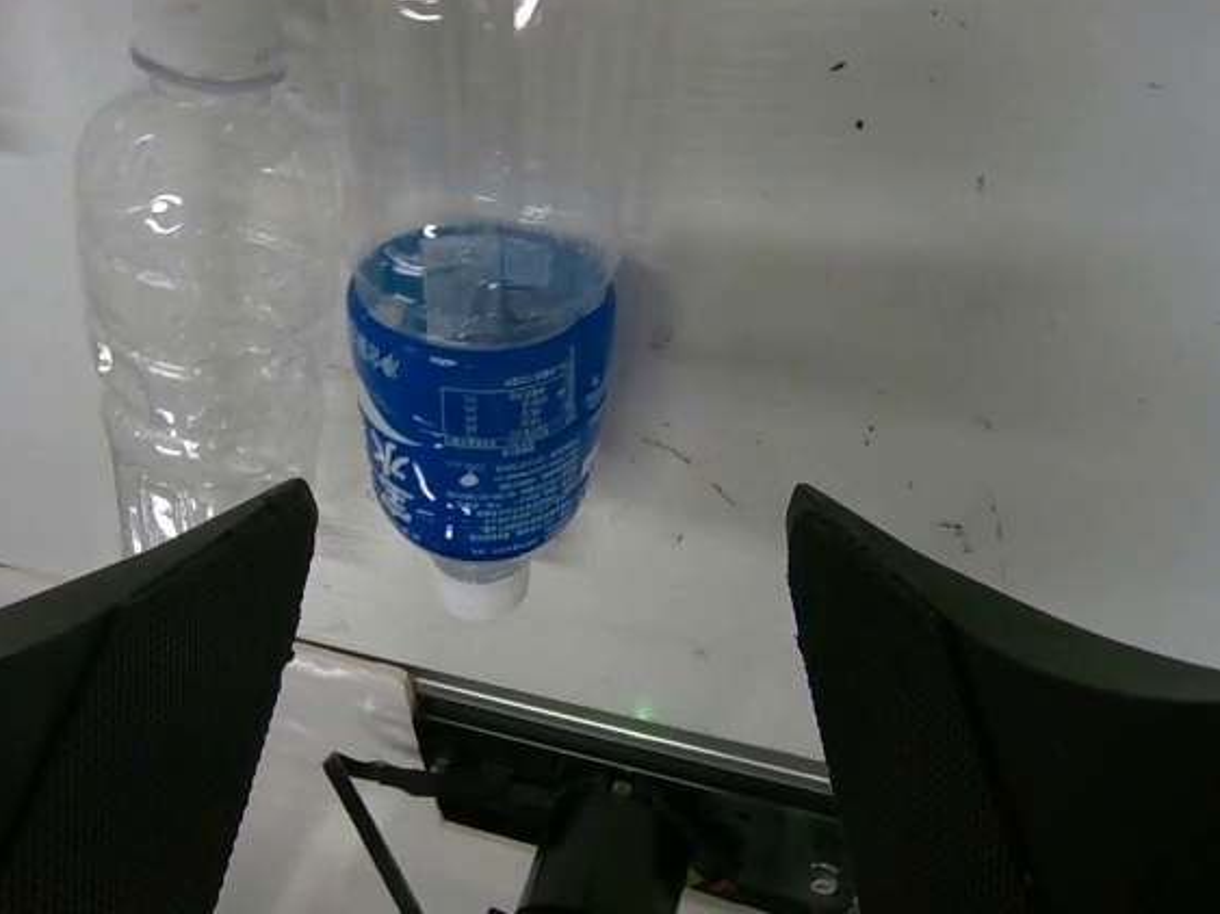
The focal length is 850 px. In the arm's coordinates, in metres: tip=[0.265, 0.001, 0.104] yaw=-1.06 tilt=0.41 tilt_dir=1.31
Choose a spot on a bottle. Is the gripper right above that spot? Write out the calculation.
Bottle: pixel (204, 167)
Where the gripper would land: (669, 270)
Error right in the picture ≈ -0.100 m
Error up in the picture ≈ 0.033 m
Picture right, in the arm's axes = (cos(yaw), sin(yaw)) = (cos(-1.06), sin(-1.06)) = (0.489, -0.872)
Picture up, in the arm's axes = (-sin(yaw), cos(yaw)) = (0.872, 0.489)
Move = error right × picture right + error up × picture up = -0.100 × (0.489, -0.872) + 0.033 × (0.872, 0.489) = (-0.020, 0.103) m
Target = tip + move = (0.265, 0.001) + (-0.020, 0.103) = (0.245, 0.104) m
Length of the move = √((-0.020)² + 0.103²) = 0.105 m
Lined up (within 0.02 m)? 0.105 ≥ 0.02, so no
